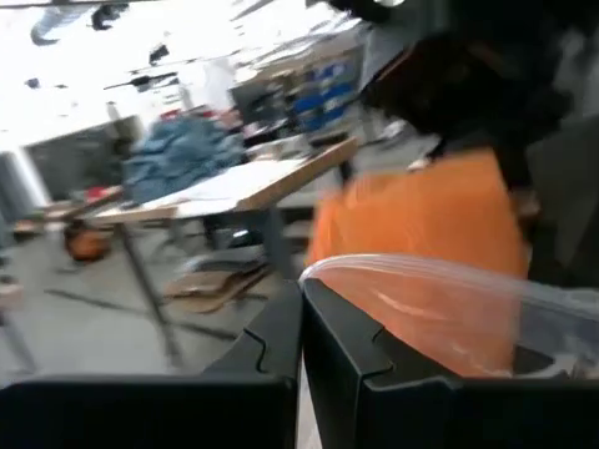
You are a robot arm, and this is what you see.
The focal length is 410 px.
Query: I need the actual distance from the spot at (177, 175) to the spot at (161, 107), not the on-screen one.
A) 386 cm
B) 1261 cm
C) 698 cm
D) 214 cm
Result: A) 386 cm
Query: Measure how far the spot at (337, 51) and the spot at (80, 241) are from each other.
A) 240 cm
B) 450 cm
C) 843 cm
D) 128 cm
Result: B) 450 cm
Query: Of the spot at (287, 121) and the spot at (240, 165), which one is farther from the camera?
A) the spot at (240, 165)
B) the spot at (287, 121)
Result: B) the spot at (287, 121)
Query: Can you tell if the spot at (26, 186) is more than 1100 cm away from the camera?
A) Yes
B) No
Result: B) No
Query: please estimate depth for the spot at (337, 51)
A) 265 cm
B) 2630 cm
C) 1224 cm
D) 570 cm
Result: D) 570 cm
